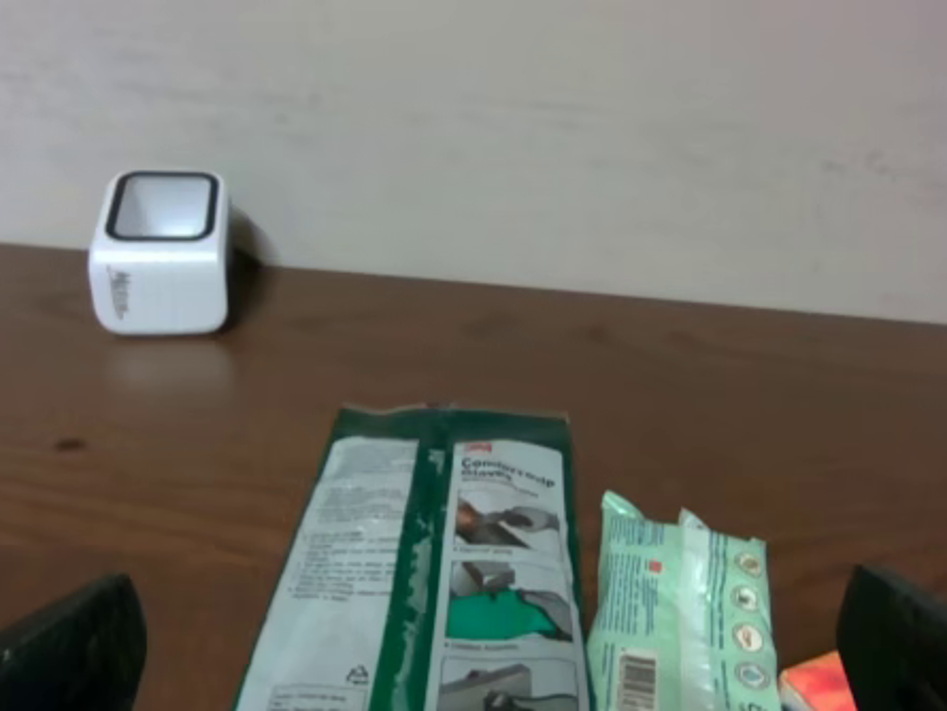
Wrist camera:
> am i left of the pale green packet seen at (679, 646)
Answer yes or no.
Yes.
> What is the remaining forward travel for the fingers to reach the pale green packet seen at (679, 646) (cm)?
13.6 cm.
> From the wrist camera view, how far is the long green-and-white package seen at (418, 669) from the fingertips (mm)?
182 mm.
